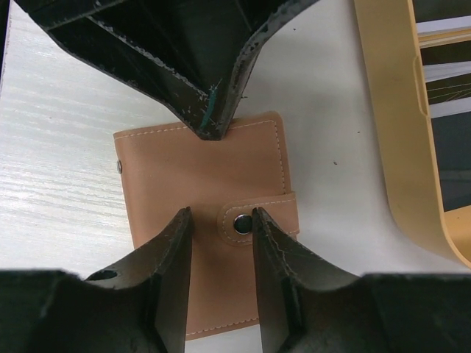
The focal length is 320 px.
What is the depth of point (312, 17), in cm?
16.6
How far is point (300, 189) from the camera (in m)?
0.17
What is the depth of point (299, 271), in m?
0.08
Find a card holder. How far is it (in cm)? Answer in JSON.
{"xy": [222, 176], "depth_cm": 14.9}
